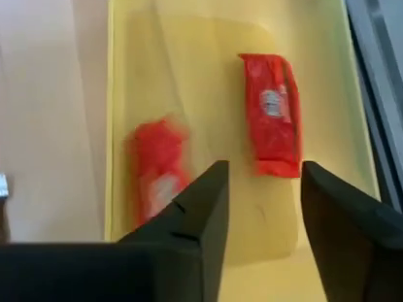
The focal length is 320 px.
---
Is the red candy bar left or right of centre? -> right
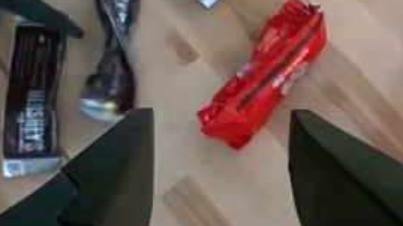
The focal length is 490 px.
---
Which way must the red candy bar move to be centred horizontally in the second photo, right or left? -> left
